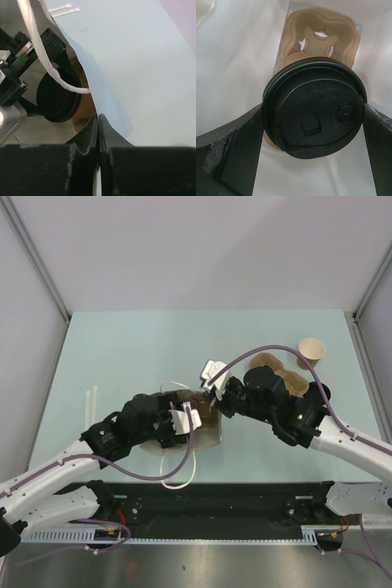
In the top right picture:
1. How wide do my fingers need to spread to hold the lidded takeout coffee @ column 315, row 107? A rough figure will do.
Close to 8 cm.
